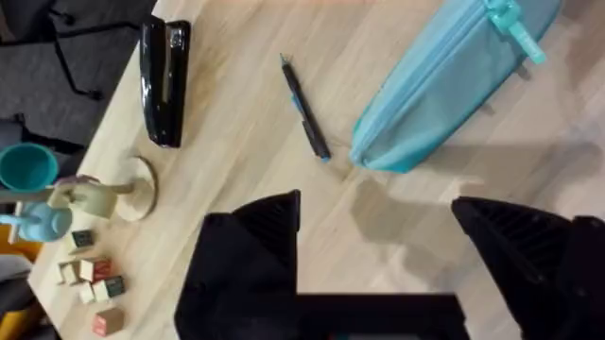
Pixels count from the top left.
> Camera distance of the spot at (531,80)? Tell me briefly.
About 12.5 inches from the camera.
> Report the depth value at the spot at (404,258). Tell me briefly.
Looks like 14.4 inches.
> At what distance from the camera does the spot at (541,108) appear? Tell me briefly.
12.3 inches or so.
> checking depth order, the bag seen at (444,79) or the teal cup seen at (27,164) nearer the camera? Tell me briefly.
Going with the bag.
